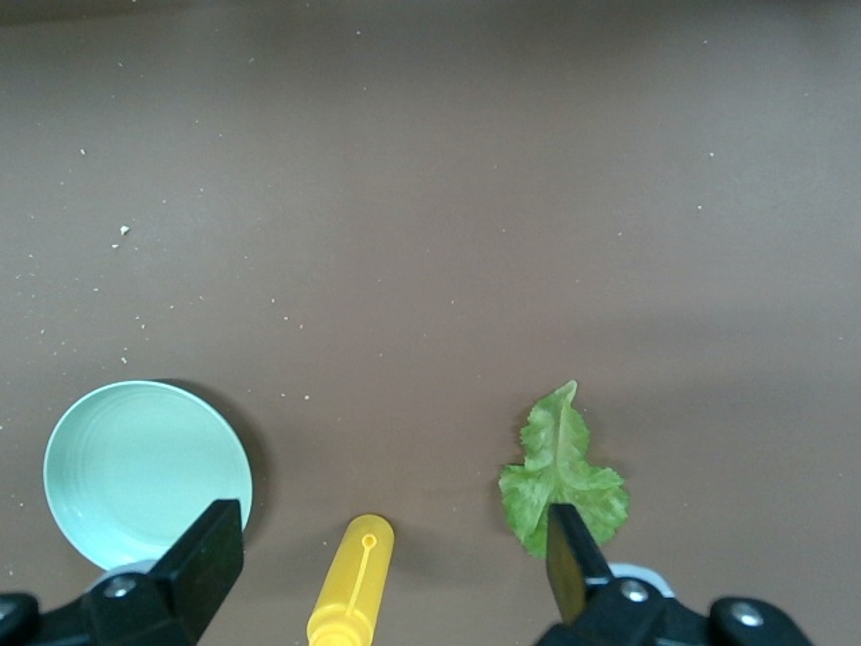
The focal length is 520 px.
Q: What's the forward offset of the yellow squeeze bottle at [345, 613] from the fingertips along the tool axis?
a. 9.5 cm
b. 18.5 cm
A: b
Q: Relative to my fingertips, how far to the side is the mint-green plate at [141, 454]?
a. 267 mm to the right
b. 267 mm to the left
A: b
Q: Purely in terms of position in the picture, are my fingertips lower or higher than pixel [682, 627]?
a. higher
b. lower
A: a
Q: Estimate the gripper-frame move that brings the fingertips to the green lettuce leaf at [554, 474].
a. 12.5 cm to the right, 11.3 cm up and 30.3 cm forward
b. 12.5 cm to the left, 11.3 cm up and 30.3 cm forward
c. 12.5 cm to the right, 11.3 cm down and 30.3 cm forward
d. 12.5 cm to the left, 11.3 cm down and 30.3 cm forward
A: c
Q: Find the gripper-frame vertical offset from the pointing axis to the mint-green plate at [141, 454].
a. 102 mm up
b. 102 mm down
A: b
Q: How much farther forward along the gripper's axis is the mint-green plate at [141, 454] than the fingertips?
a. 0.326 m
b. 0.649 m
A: a
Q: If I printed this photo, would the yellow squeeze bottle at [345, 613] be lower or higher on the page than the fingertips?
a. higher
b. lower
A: b
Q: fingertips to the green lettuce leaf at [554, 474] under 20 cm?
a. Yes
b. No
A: b
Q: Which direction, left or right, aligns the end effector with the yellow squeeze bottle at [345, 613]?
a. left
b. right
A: a
